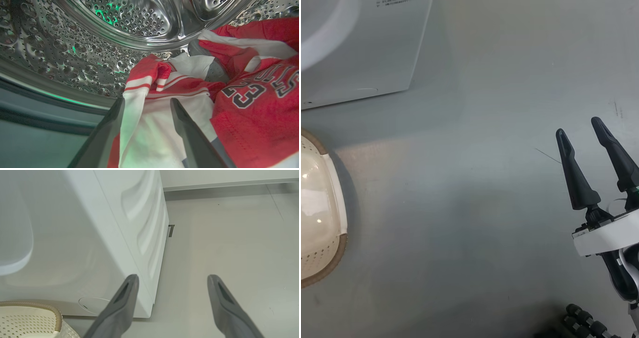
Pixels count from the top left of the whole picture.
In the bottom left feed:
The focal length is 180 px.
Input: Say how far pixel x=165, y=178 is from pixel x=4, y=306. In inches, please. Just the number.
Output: 29.1
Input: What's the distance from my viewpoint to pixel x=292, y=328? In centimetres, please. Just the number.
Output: 36.5
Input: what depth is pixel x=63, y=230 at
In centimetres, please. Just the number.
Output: 27.1
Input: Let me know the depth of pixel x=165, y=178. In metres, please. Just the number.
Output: 0.823
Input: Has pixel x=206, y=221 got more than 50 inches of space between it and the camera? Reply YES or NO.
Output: NO
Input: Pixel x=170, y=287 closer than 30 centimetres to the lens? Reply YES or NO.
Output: NO
